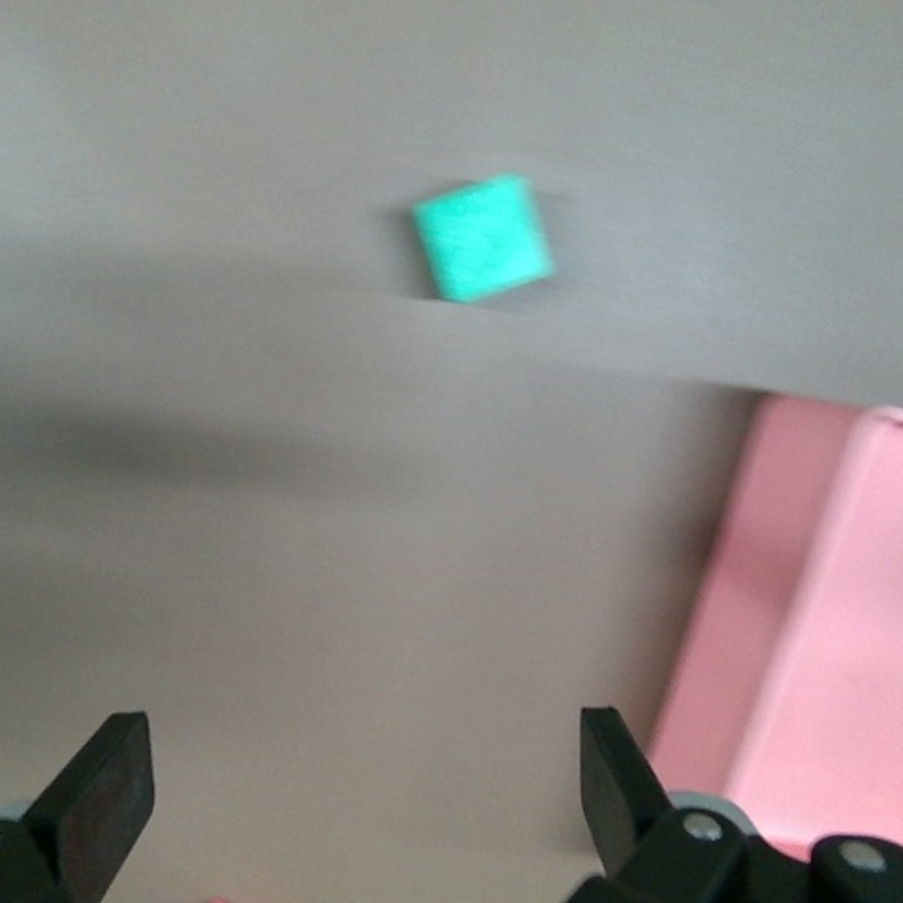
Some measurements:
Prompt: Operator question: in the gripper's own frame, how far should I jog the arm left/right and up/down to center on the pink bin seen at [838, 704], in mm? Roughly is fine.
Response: It's 296mm to the right and 143mm down in the gripper's frame.

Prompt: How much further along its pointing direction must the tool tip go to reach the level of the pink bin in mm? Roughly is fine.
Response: Estimated 300mm.

